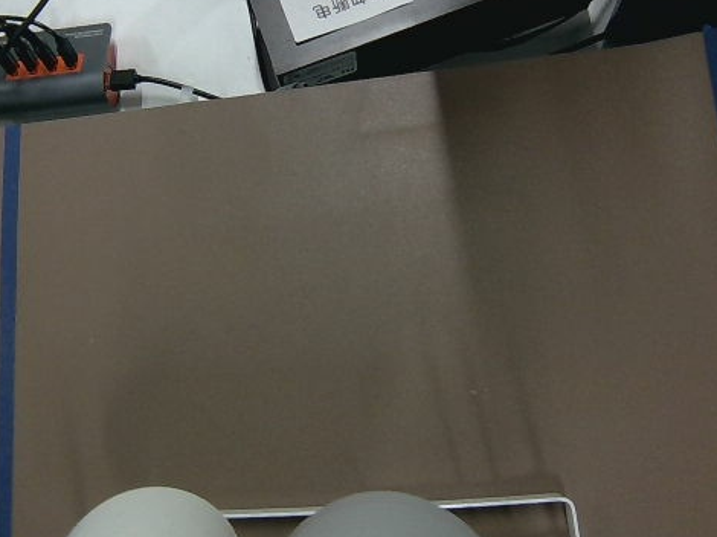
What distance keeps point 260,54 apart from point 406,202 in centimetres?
20.0

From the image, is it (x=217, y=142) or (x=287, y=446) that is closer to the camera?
(x=287, y=446)

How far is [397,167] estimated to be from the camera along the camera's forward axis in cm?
38.9

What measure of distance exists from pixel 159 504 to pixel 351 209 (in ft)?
0.61

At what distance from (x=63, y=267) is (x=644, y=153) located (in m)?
0.33

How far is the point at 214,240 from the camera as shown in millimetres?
387

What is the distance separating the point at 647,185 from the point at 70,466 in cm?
33.9

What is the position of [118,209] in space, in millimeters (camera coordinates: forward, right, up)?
(393, -137, 33)

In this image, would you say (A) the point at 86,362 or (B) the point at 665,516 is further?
(A) the point at 86,362

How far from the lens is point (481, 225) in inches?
15.03

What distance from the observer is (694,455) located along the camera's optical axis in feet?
1.17

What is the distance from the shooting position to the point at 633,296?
37.2cm

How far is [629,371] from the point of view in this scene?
14.41 inches

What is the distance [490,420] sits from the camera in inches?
14.38

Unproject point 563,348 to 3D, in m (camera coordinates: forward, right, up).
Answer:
(0.370, 0.104, -0.040)

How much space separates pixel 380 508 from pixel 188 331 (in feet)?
0.65

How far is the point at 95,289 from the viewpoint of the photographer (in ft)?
1.27

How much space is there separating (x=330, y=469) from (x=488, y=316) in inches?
4.45

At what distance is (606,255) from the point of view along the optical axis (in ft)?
1.23

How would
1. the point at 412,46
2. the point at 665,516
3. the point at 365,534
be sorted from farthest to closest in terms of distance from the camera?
1. the point at 412,46
2. the point at 665,516
3. the point at 365,534

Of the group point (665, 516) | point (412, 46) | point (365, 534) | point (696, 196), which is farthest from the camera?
point (412, 46)

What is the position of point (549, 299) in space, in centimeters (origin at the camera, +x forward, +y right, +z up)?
(37.4, 9.9, -1.6)

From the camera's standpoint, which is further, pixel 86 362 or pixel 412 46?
pixel 412 46
